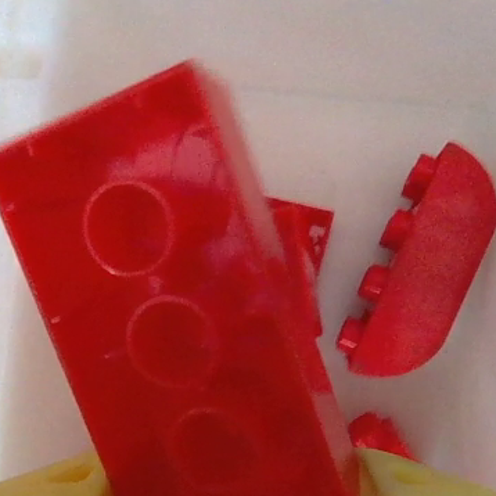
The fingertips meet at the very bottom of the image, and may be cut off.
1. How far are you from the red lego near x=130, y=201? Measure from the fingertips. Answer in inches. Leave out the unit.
2.1
